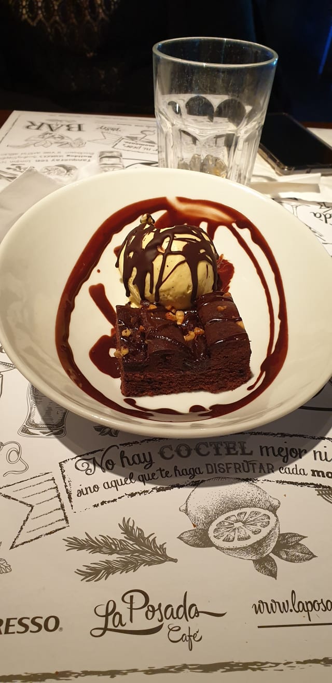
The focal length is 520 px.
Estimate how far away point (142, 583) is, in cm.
19.9
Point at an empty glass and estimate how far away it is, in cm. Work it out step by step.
Location: (211, 103)
Edges: (210, 172), (213, 38)
Apparent size = √((213 - 210)² + (172 - 38)²) = 134 px
Actual size ≈ 9.8 cm
Distance = focal length × actual size / apparent size = 520 × 9.8 / 134 = 38.0 cm
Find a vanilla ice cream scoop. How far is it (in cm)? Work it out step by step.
Location: (167, 264)
Edges: (118, 259), (217, 269)
Apparent size = √((217 - 118)² + (269 - 259)²) = 100 px
Actual size ≈ 5.7 cm
Distance = focal length × actual size / apparent size = 520 × 5.7 / 100 = 29.6 cm
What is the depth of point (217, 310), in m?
0.272
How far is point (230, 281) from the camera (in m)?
0.319
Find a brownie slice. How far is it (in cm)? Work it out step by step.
Location: (182, 348)
Edges: (115, 352), (249, 343)
Apparent size = √((249 - 115)² + (352 - 343)²) = 134 px
Actual size ≈ 6.6 cm
Distance = focal length × actual size / apparent size = 520 × 6.6 / 134 = 25.6 cm
